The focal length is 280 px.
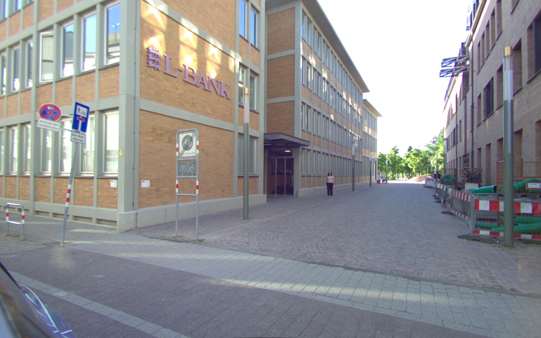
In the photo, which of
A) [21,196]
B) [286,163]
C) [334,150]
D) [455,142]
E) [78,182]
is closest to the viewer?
[78,182]

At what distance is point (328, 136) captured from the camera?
85.1 ft

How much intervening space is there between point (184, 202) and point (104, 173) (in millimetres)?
2667

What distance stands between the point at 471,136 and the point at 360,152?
1679 centimetres

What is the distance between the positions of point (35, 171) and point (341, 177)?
84.3ft

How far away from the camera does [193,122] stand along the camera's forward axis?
1026cm

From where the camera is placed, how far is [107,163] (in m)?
8.53

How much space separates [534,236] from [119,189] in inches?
411

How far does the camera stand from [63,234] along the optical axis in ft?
24.9

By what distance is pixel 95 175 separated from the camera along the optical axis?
8494mm

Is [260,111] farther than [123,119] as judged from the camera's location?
Yes

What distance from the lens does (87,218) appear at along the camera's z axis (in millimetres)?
8633

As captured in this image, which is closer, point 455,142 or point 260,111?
point 260,111

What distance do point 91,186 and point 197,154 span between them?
433cm

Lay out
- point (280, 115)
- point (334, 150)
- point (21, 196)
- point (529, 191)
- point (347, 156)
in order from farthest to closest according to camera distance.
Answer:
point (347, 156) > point (334, 150) > point (280, 115) > point (21, 196) > point (529, 191)

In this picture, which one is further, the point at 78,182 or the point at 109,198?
the point at 78,182

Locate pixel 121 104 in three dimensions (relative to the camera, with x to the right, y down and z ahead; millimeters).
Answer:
(-4037, -1706, 7823)

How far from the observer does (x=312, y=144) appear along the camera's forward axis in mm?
21649

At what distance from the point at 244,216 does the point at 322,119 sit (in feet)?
51.3

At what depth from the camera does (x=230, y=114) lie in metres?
12.4

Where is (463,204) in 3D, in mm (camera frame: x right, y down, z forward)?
(8558, 1540, 12167)

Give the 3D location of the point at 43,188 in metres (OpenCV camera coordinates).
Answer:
(-7.82, 0.70, 9.89)

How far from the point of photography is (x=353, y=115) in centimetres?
3625
